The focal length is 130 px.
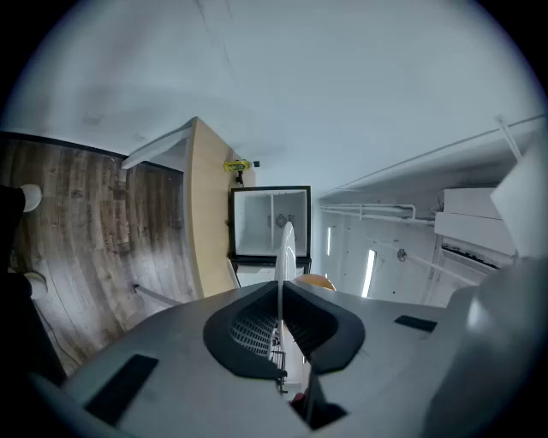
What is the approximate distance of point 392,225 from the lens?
2.256 metres

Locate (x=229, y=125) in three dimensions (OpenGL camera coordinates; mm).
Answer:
(-209, 421, -492)

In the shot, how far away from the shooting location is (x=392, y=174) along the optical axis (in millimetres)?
1125

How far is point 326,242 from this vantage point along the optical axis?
16.199 feet

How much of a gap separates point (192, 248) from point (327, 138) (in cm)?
84.4

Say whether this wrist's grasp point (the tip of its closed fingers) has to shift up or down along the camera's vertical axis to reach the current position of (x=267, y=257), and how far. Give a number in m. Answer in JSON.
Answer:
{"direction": "down", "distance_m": 0.170}

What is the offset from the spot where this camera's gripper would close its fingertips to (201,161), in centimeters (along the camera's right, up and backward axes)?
(-31.5, 28.8, -35.3)

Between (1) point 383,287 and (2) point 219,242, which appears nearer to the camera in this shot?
(2) point 219,242

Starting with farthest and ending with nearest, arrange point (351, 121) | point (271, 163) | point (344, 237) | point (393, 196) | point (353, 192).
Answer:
point (344, 237)
point (353, 192)
point (393, 196)
point (271, 163)
point (351, 121)

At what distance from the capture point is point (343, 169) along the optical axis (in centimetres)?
118.9

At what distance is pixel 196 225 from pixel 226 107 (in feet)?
1.522

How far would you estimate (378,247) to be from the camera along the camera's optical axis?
257.5 cm

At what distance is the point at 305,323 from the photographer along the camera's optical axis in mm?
74

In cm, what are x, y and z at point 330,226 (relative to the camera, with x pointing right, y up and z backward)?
(211.2, -31.6, -475.4)

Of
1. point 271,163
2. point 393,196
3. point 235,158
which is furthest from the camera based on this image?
point 393,196

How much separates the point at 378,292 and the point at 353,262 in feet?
4.652

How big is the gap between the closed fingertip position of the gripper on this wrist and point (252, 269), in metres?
0.608

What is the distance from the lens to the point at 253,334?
70 mm

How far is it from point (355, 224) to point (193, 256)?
4.303 meters

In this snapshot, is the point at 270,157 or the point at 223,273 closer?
the point at 223,273

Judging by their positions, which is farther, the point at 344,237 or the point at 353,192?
the point at 344,237

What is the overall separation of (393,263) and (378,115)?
9.712ft

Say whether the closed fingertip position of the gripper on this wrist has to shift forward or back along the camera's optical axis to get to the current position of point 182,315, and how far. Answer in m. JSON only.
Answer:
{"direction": "back", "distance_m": 0.059}

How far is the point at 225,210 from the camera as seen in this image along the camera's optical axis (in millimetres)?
690

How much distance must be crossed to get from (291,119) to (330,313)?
2.089 ft

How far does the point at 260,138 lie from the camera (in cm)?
63.7

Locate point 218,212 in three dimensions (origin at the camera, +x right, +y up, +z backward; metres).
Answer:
(-0.289, 0.028, -0.618)
